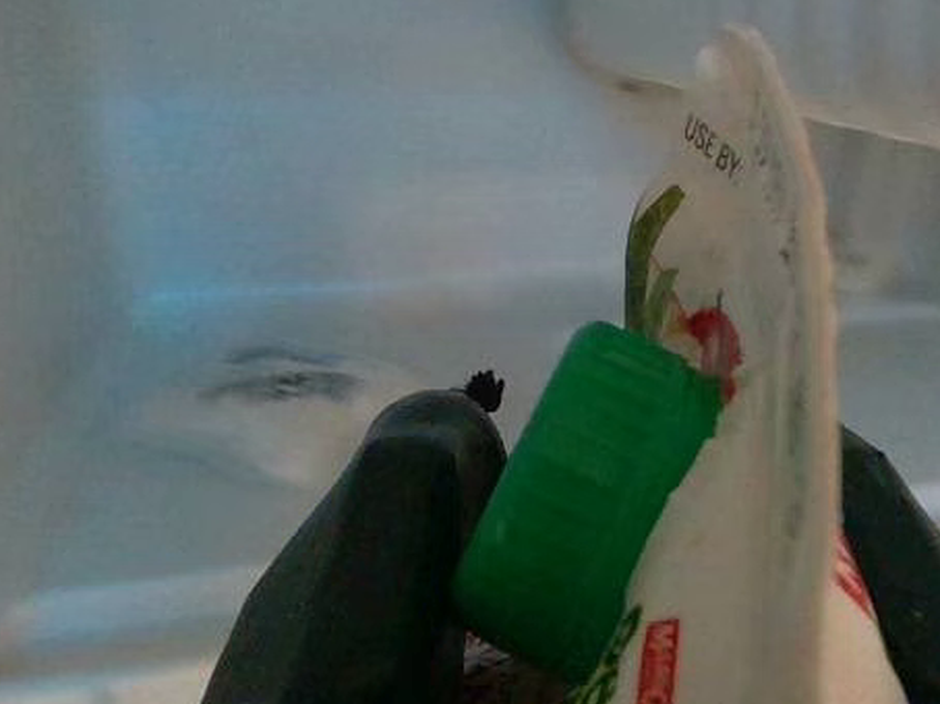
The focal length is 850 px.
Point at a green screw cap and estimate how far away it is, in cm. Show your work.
Pixel: (582, 495)
Endpoints: (509, 650), (660, 346)
Span in pixels = √((660 - 509)² + (650 - 346)²) = 339 px
Physical span ≈ 2.8 cm
Depth = focal length × physical span / span in pixels = 850 × 2.8 / 339 = 7.0 cm
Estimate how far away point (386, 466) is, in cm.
7.0
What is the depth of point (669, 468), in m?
0.068
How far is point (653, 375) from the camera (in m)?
0.072
